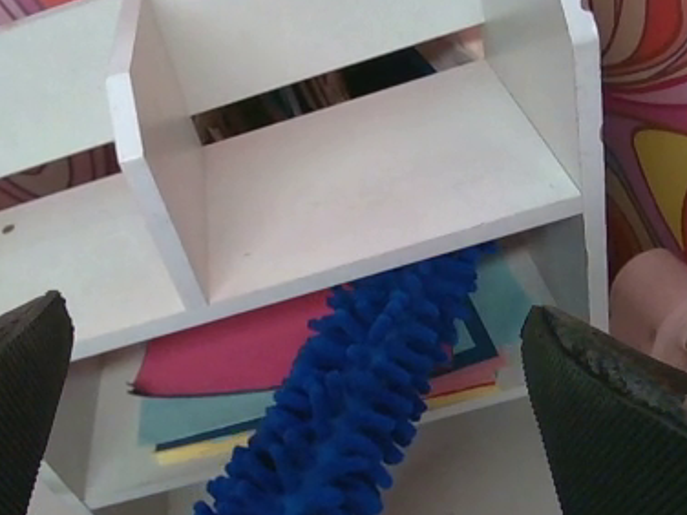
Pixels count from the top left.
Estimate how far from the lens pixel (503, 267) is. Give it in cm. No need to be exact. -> 48 cm
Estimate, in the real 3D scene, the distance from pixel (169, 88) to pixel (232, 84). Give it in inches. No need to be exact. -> 2 in
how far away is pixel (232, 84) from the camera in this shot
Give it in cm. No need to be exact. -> 42 cm
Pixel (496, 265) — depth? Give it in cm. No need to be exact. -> 48 cm
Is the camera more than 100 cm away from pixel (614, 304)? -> nope
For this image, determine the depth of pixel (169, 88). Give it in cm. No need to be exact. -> 38 cm
